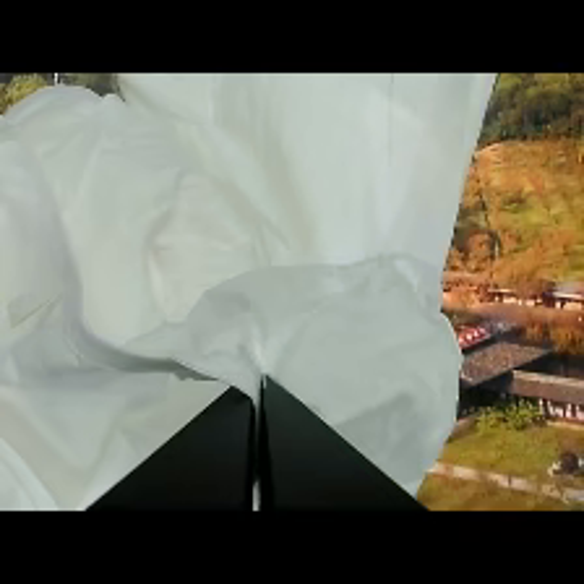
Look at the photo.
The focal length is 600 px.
Q: Work out how far the spot at pixel (572, 329) is from the spot at pixel (504, 233). In meters, please.
A: about 0.079 m
Q: What is the depth value of the spot at pixel (361, 155)? In meters, please.
A: about 0.416 m
Q: Camera-to-spot at pixel (222, 110) range? In meters, please.
A: about 0.416 m
Q: Tell me the distance between the camera and the spot at pixel (402, 246). In meters, please.
A: about 0.418 m
